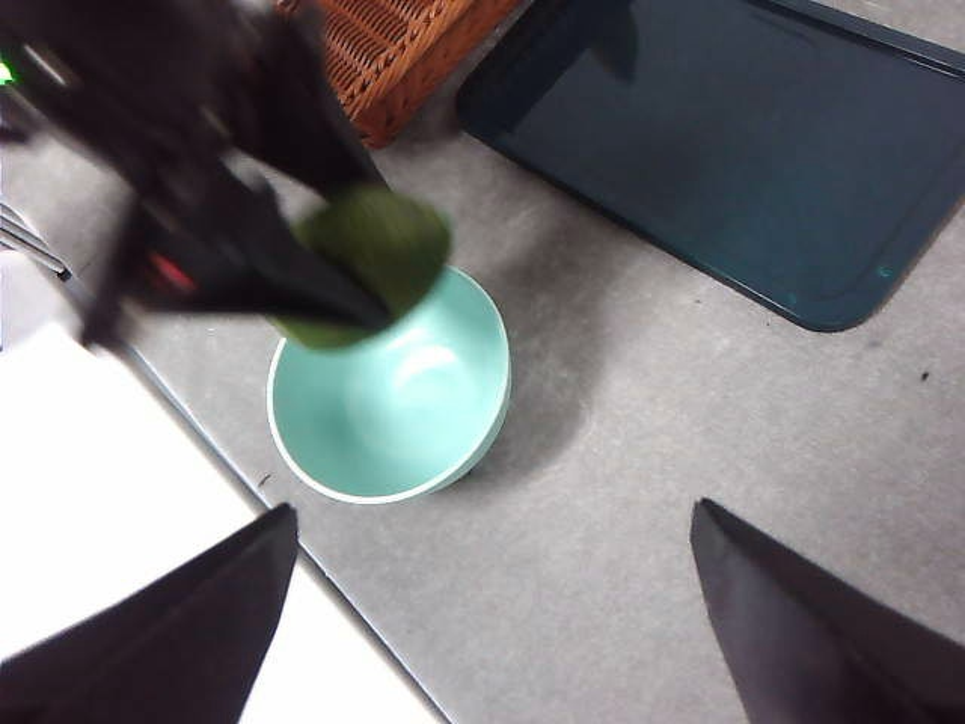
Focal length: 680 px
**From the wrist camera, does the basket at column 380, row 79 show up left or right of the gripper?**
left

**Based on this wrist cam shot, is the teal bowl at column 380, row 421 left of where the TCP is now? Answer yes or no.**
Yes

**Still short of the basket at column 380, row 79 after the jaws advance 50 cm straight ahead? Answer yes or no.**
No

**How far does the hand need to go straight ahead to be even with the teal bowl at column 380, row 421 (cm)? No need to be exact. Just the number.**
22

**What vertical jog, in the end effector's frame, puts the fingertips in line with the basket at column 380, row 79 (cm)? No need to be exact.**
8 up

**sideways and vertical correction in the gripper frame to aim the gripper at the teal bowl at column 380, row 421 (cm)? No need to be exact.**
6 left; 9 down

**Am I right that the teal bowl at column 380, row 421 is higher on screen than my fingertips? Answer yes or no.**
Yes

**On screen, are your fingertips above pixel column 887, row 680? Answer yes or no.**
Yes

